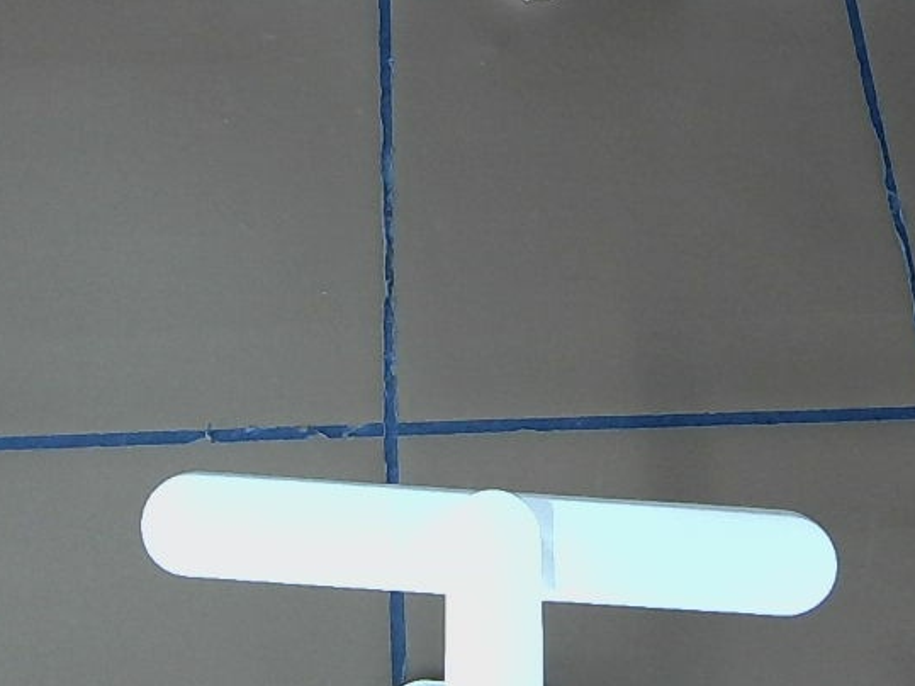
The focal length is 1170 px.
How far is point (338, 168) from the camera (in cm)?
92.1
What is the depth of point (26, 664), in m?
0.760
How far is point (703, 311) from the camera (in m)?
0.884
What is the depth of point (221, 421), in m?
0.831
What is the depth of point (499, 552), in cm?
46.0
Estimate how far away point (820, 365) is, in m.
0.874
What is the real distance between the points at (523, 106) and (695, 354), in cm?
24.8
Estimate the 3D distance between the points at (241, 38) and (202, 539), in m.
0.597
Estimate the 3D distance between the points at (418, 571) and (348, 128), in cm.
53.1
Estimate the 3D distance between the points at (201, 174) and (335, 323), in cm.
16.7
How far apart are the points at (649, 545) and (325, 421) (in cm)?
41.3
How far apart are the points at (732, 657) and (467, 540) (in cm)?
39.3
